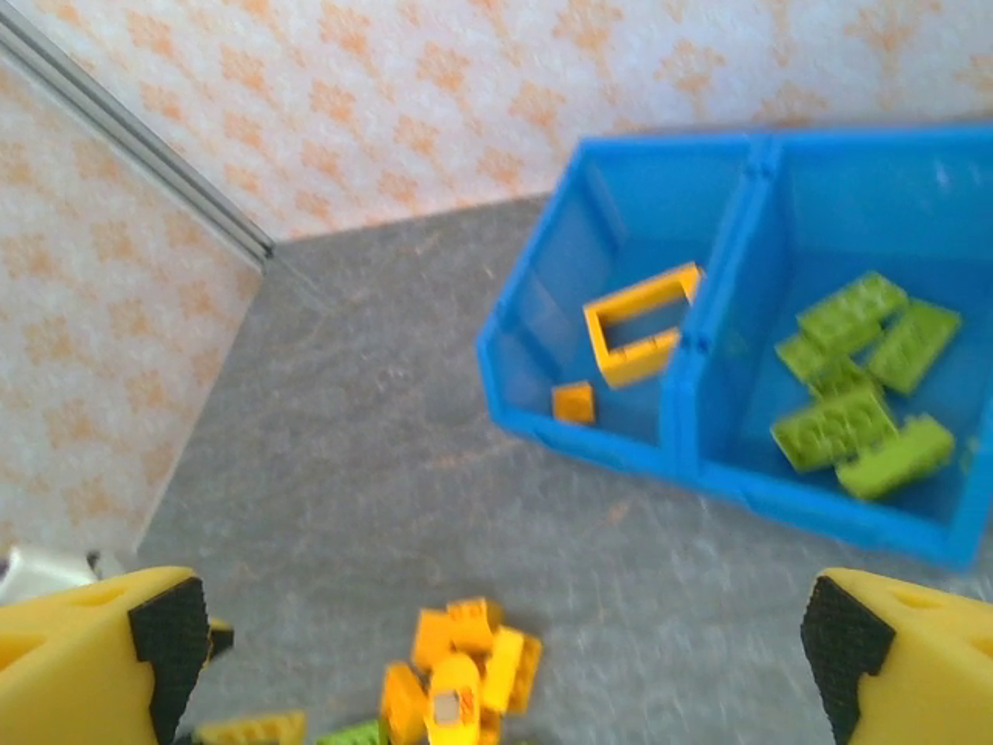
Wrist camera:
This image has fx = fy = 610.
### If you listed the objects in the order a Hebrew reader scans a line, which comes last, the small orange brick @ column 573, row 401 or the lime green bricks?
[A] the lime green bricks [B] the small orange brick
[B] the small orange brick

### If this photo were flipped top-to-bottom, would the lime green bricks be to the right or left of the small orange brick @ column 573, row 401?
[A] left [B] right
[B] right

